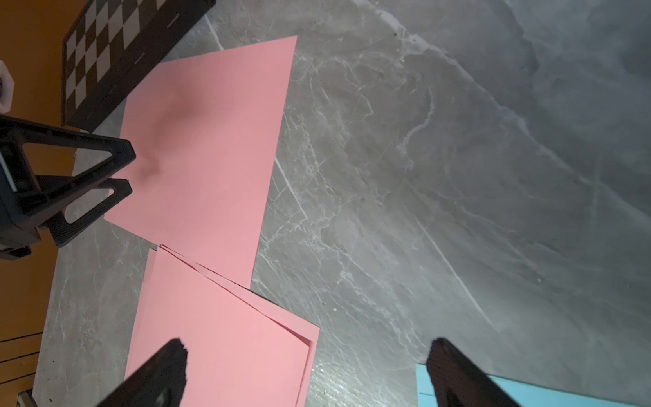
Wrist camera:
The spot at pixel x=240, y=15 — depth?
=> ~26.8 cm
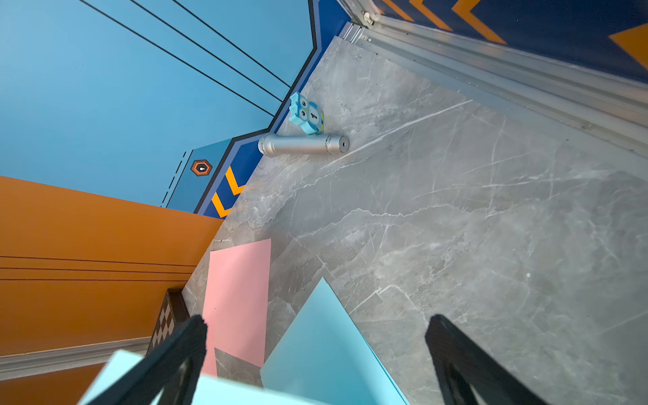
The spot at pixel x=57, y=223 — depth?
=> ~48.8 cm
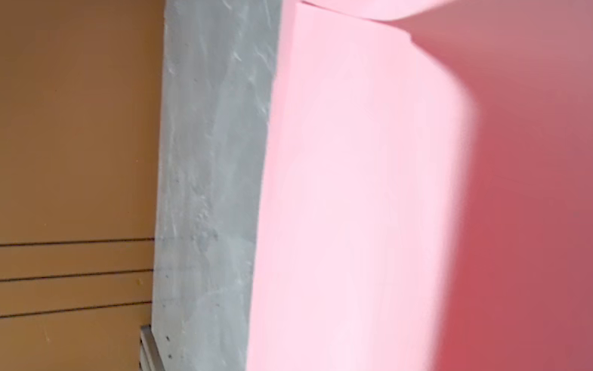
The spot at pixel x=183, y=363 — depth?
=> ~42.6 cm
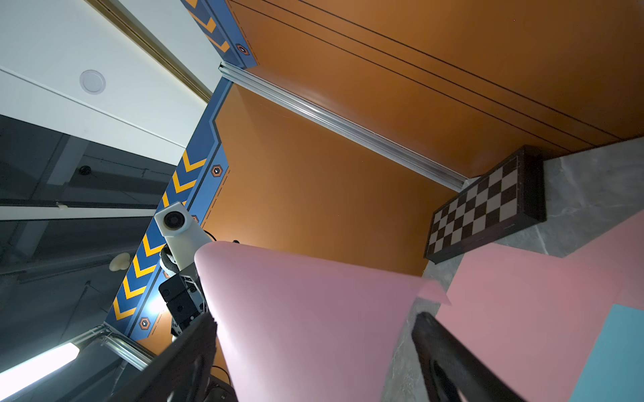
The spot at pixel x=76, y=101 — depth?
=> ~136.3 cm
